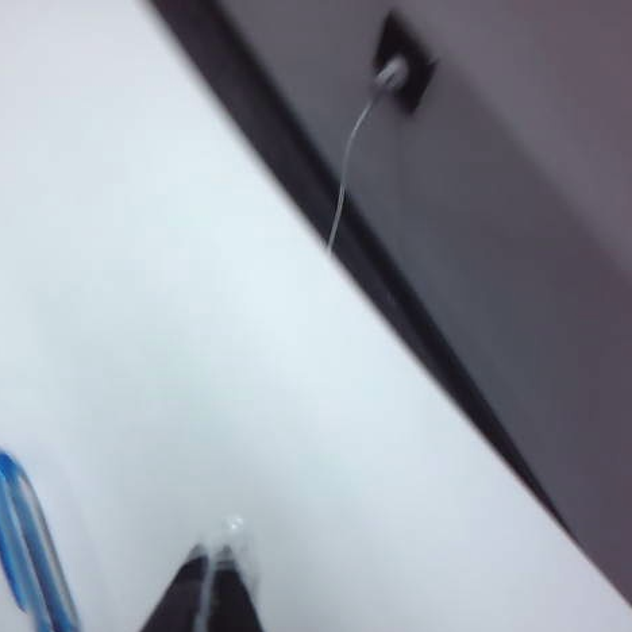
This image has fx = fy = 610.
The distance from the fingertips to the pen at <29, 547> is 14 centimetres.
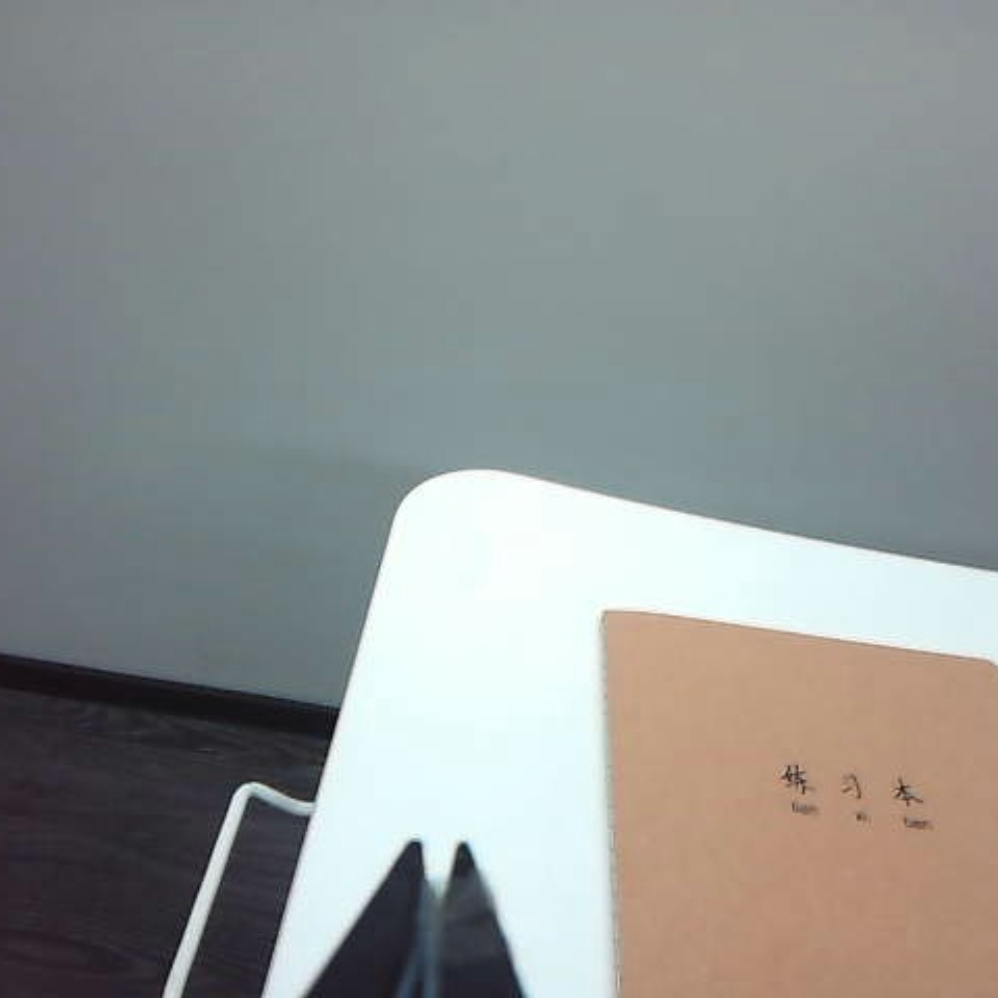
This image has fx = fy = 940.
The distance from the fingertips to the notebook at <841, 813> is 29 centimetres.
